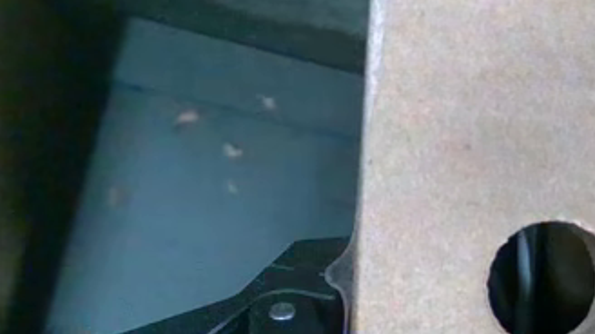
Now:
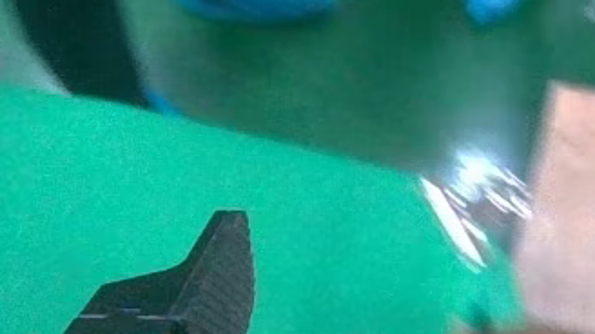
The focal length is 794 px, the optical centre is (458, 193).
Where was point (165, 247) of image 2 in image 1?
out of view
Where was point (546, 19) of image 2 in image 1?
out of view
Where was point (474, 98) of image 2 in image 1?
out of view
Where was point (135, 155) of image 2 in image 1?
out of view
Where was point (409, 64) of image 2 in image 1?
out of view
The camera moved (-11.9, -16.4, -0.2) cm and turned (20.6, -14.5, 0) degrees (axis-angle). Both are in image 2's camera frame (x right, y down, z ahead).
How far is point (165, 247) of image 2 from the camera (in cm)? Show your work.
Same point in image 1: out of view, so can't triangulate
Estimated depth ≈ 54.4 cm
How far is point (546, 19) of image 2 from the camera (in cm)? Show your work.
Same point in image 1: out of view, so can't triangulate
Estimated depth ≈ 137.7 cm
